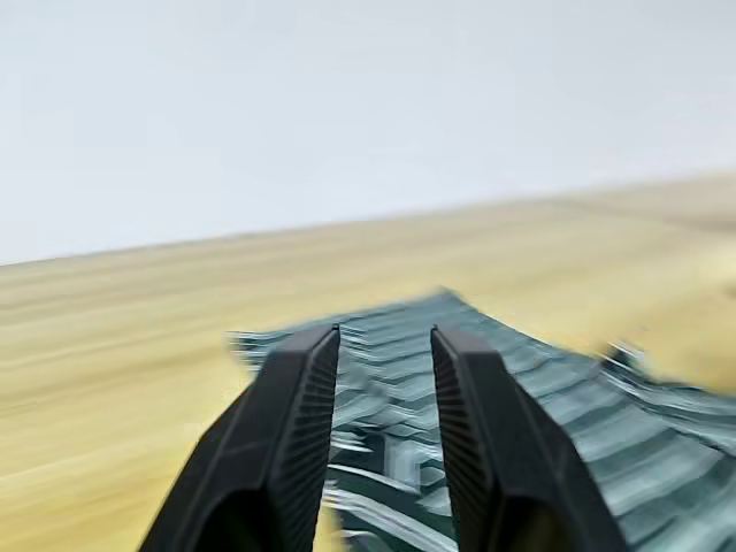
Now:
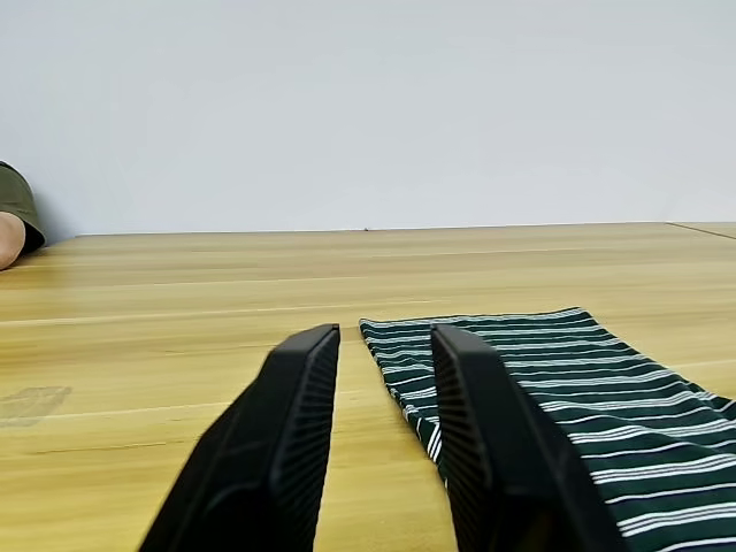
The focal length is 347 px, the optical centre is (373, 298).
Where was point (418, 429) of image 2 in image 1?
hidden
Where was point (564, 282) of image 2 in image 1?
[441, 267]
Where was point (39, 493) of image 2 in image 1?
out of view
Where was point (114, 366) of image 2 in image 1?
out of view
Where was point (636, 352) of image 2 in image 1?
[501, 324]
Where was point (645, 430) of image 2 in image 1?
hidden
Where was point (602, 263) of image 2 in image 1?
[473, 245]
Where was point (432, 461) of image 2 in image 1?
hidden
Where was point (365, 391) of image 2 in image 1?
hidden
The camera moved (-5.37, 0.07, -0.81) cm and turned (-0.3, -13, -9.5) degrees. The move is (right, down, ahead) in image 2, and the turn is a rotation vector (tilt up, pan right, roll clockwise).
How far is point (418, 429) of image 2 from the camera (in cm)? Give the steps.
Match in image 1: hidden, so can't triangulate
Depth by eye ≈ 26.2 cm
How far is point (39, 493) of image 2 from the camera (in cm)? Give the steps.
Match in image 1: out of view, so can't triangulate
Depth by eye ≈ 21.1 cm
